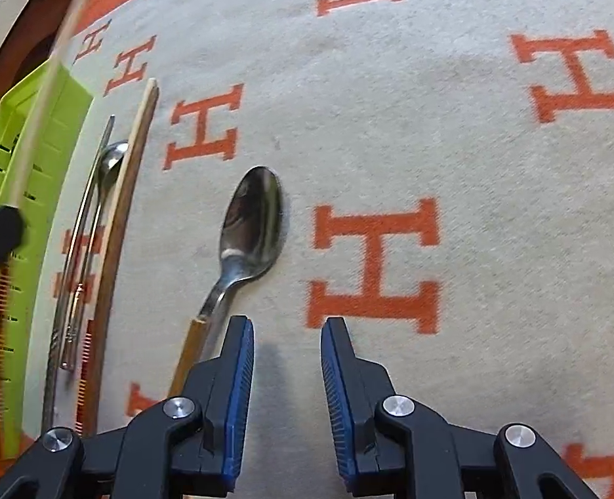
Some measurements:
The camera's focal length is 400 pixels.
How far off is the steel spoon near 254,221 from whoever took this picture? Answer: 0.155 m
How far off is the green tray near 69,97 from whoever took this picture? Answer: 0.246 m
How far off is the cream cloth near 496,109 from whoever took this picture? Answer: 0.130 m
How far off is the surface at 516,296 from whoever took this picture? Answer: 0.112 m
